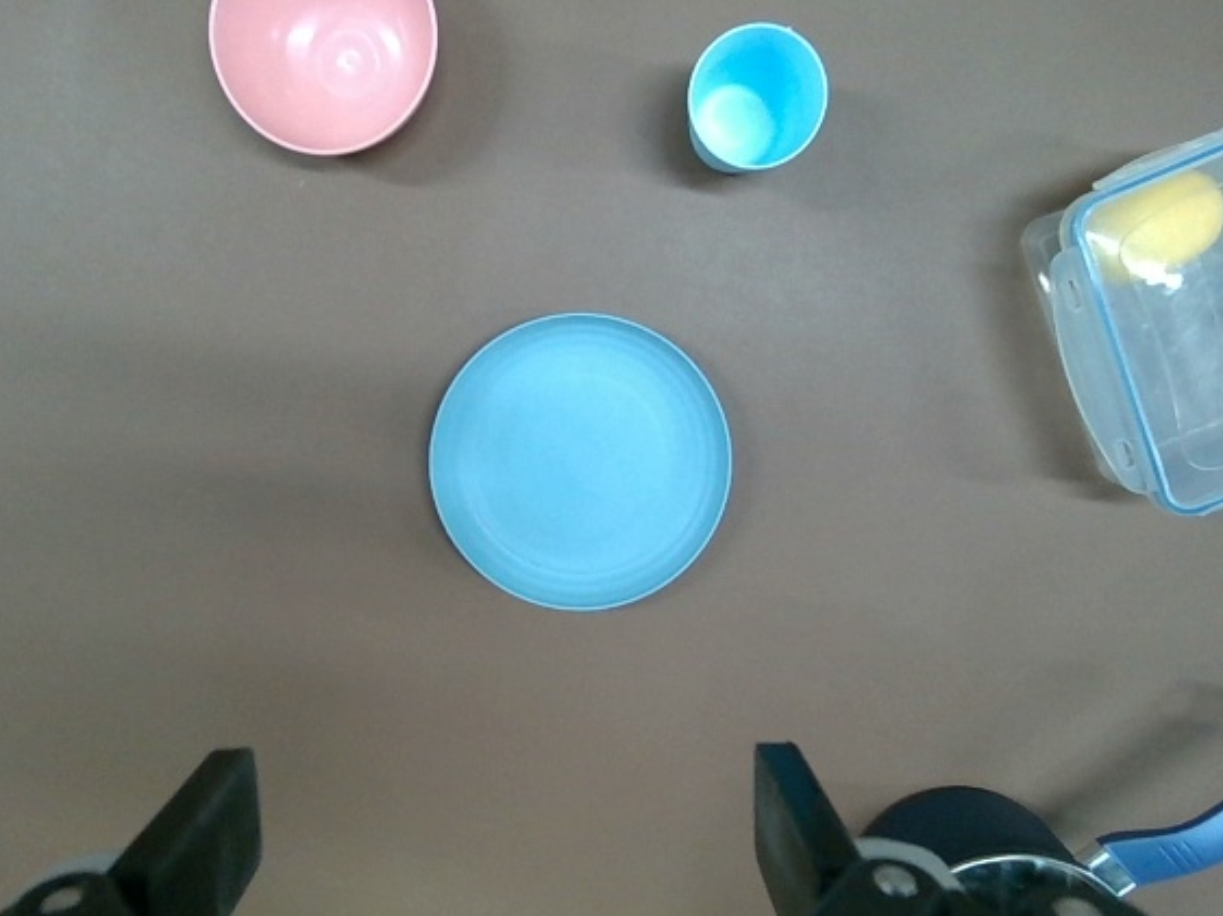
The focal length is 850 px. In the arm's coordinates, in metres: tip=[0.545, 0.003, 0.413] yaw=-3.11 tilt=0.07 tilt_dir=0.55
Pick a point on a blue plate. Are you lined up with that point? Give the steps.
Blue plate: at (582, 451)
Spot straight below the gripper: (578, 446)
Gap right in the picture ≈ 0.002 m
Gap up in the picture ≈ -0.003 m
Picture right, in the arm's axes = (cos(yaw), sin(yaw)) = (cos(-3.11), sin(-3.11)) = (-1.000, -0.032)
Picture up, in the arm's axes = (-sin(yaw), cos(yaw)) = (0.032, -1.000)
Move = gap right × picture right + gap up × picture up = 0.002 × (-1.000, -0.032) + (-0.003) × (0.032, -1.000) = (-0.002, 0.003) m
New position = tip + move = (0.545, 0.003) + (-0.002, 0.003) = (0.543, 0.006) m
Length of the move = √((-0.002)² + 0.003²) = 0.004 m
Lined up (within 0.02 m)? 0.004 < 0.02, so yes
